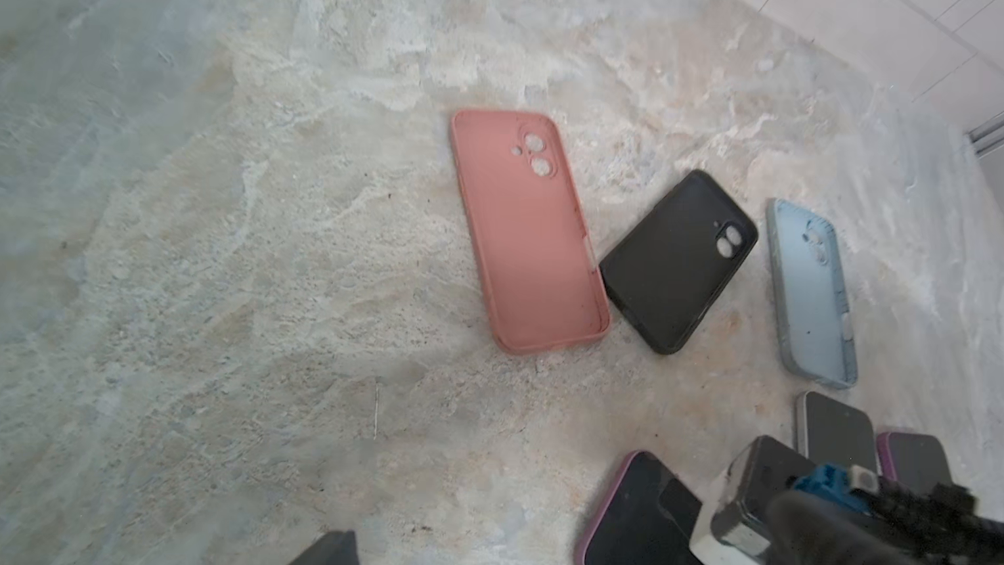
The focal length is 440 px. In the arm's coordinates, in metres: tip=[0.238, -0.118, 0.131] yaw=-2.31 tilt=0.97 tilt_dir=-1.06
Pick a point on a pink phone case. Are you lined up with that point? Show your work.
Pink phone case: at (528, 233)
Where the gripper would land if it went straight down: (438, 540)
Gap right in the image ≈ 0.036 m
Gap up in the image ≈ 0.157 m
Image right, in the arm's axes = (cos(yaw), sin(yaw)) = (cos(-2.31), sin(-2.31)) = (-0.674, -0.739)
Image up, in the arm's axes = (-sin(yaw), cos(yaw)) = (0.739, -0.674)
Move = gap right · image right + gap up · image up = 0.036 · (-0.674, -0.739) + 0.157 · (0.739, -0.674) = (0.092, -0.132) m
New position = tip + move = (0.238, -0.118) + (0.092, -0.132) = (0.330, -0.250) m
Distance to move = √(0.092² + (-0.132)²) = 0.161 m
Lined up (within 0.02 m)? 0.161 ≥ 0.02, so no
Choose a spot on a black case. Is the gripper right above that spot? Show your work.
Black case: at (664, 271)
Where the gripper would land if it went straight down: (438, 540)
Gap right in the image ≈ 0.137 m
Gap up in the image ≈ 0.153 m
Image right, in the arm's axes = (cos(yaw), sin(yaw)) = (cos(-2.31), sin(-2.31)) = (-0.674, -0.739)
Image up, in the arm's axes = (-sin(yaw), cos(yaw)) = (0.739, -0.674)
Move = gap right · image right + gap up · image up = 0.137 · (-0.674, -0.739) + 0.153 · (0.739, -0.674) = (0.021, -0.204) m
New position = tip + move = (0.238, -0.118) + (0.021, -0.204) = (0.259, -0.322) m
Distance to move = √(0.021² + (-0.204)²) = 0.205 m
Lined up (within 0.02 m)? 0.205 ≥ 0.02, so no
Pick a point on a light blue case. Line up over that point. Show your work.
Light blue case: at (809, 285)
Where the gripper would land if it went straight down: (438, 540)
Gap right in the image ≈ 0.287 m
Gap up in the image ≈ 0.172 m
Image right, in the arm's axes = (cos(yaw), sin(yaw)) = (cos(-2.31), sin(-2.31)) = (-0.674, -0.739)
Image up, in the arm's axes = (-sin(yaw), cos(yaw)) = (0.739, -0.674)
Move = gap right · image right + gap up · image up = 0.287 · (-0.674, -0.739) + 0.172 · (0.739, -0.674) = (-0.066, -0.328) m
New position = tip + move = (0.238, -0.118) + (-0.066, -0.328) = (0.172, -0.446) m
Distance to move = √((-0.066)² + (-0.328)²) = 0.335 m
Already lined up (within 0.02 m)? 0.335 ≥ 0.02, so no
